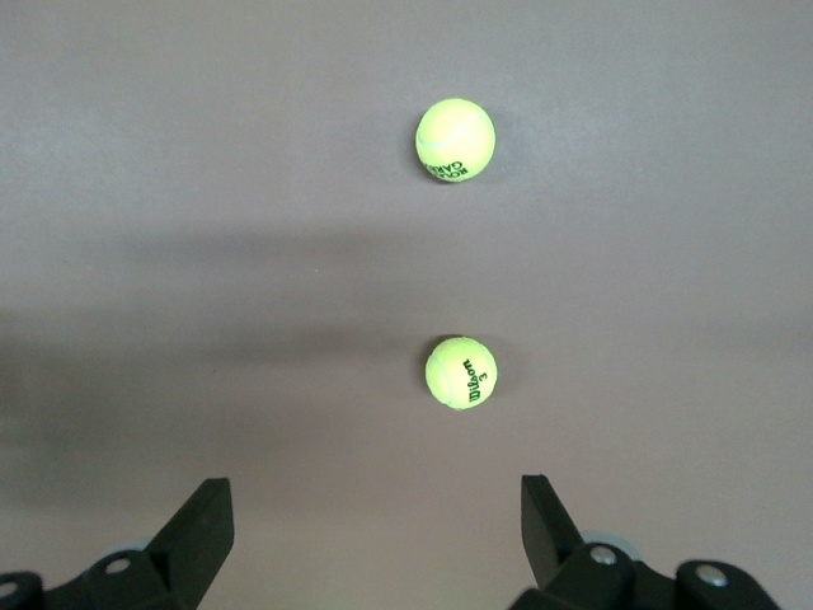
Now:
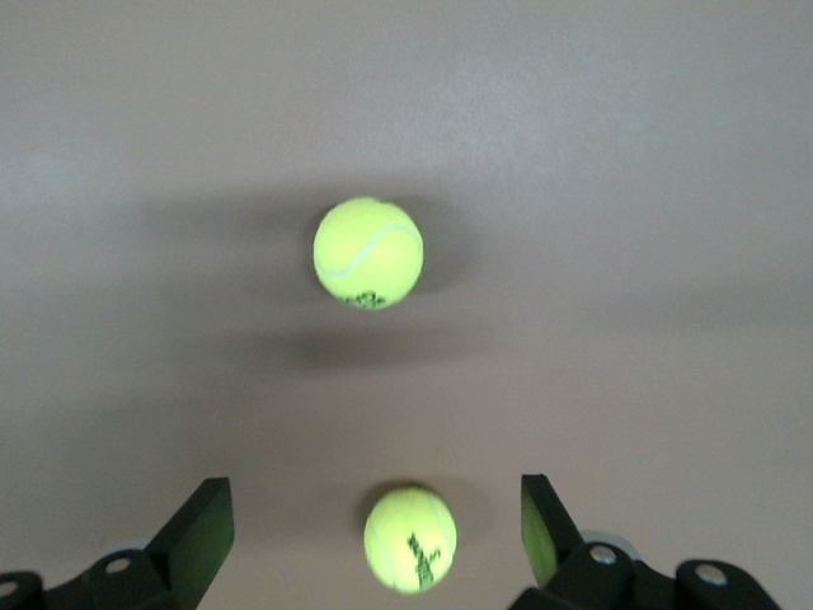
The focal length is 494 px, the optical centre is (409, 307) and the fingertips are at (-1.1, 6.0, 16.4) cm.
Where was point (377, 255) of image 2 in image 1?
[465, 137]
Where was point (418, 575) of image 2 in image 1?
[469, 389]
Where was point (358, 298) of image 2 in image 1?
[449, 166]
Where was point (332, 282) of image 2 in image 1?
[429, 152]
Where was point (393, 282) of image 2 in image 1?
[474, 157]
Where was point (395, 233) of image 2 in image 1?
[480, 121]
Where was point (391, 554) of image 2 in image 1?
[450, 373]
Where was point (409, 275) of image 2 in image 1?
[486, 152]
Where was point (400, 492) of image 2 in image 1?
[457, 337]
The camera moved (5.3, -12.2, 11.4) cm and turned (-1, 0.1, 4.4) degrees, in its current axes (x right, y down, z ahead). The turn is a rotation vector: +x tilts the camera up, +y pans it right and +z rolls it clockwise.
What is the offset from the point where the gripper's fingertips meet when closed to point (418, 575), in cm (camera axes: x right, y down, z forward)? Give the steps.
In image 1: (469, 389)
Lens distortion: small
With the camera's turn undone = (469, 389) rotated by (1, -0.1, -4.4) degrees = (474, 375)
Parallax in y = 375 - 575 = -200 px
Pixels from centre = 375 - 307 = 68 px
Depth = (focal length * move down - pixels from centre * move ahead) / parallax = (494 * (-12.2) - 68 * 11.4) / (-200) = (-6026.8 - 775.2) / (-200) = -6802 / (-200) = 34.0 cm
Right of the camera: about 0.6 cm
Down from the camera: about 18.7 cm
Offset = (right, down, depth) - fingertips = (0.6, 18.7, 34.0) - (-1.1, 6.0, 16.4) = (1.7, 12.7, 17.6) cm
Between the fingers? no
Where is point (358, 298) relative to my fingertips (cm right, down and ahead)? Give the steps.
In image 1: (449, 166)
Lens distortion: small
With the camera's turn undone = (449, 166) rotated by (1, -0.1, -4.4) degrees = (437, 154)
Parallax in y = 154 - 298 = -144 px
Pixels from centre = 154 - 307 = -153 px
Depth = (focal length * move down - pixels from centre * move ahead) / parallax = (494 * (-12.2) - (-153) * 11.4) / (-144) = (-6026.8 - (-1744.2)) / (-144) = -4282.6 / (-144) = 29.7 cm
Right of the camera = (x - centre x) * depth / focal length = (358 - 409) * 29.7 / 494 = -3.1 cm
Down from the camera = (y - centre y) * depth / focal length = (298 - 307) * 29.7 / 494 = -0.5 cm
Offset = (right, down, depth) - fingertips = (-3.1, -0.5, 29.7) - (-1.1, 6.0, 16.4) = (-2.0, -6.5, 13.3) cm
Between the fingers? no
